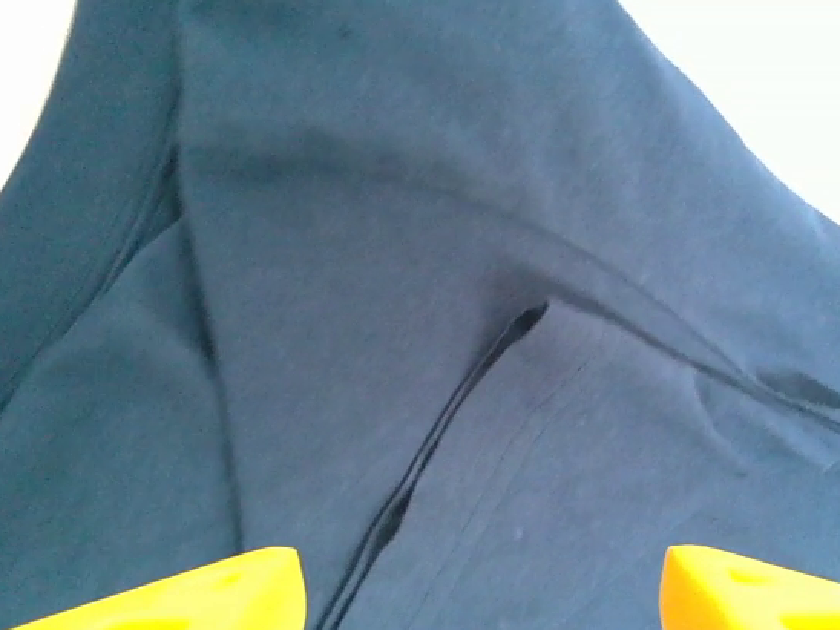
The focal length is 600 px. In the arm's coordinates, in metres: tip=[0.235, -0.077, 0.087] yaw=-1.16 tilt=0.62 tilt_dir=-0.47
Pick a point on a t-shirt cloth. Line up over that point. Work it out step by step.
T-shirt cloth: at (282, 207)
Where the gripper would land: (345, 471)
Error right in the image: about -0.014 m
Error up in the image: about 0.065 m
Image right, in the arm's axes = (cos(yaw), sin(yaw)) = (cos(-1.16), sin(-1.16)) = (0.399, -0.917)
Image up, in the arm's axes = (-sin(yaw), cos(yaw)) = (0.917, 0.399)
Move = error right * image right + error up * image up = -0.014 * (0.399, -0.917) + 0.065 * (0.917, 0.399) = (0.054, 0.039) m
Target = tip + move = (0.235, -0.077) + (0.054, 0.039) = (0.289, -0.038) m
Distance to move = sqrt(0.054^2 + 0.039^2) = 0.067 m
Lined up before the move (within 0.02 m)? 0.067 >= 0.02, so no
